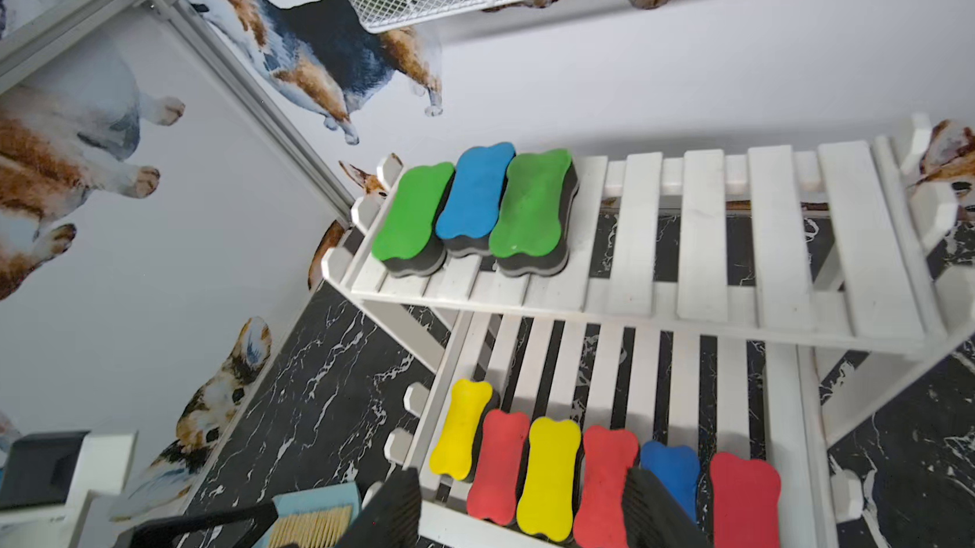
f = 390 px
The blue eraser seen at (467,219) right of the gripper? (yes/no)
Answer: no
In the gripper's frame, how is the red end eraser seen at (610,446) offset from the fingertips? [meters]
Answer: right by 0.059 meters, then down by 0.134 meters, then forward by 0.125 meters
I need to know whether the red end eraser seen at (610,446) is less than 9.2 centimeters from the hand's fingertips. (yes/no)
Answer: no
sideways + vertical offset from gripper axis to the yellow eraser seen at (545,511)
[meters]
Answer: right by 0.014 meters, then down by 0.164 meters
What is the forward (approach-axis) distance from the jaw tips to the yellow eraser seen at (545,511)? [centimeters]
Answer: roughly 10.1 centimeters
